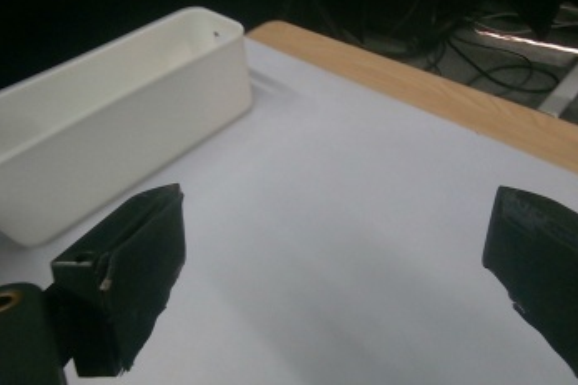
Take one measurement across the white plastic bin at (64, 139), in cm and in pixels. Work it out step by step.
Real size ≈ 12.9 cm
Edge pixels: (72, 60), (127, 185)
Size in the image = sqrt((127 - 72)^2 + (185 - 60)^2) = 137 px
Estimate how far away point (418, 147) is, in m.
0.358
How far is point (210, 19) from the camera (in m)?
0.389
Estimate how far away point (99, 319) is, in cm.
6.2
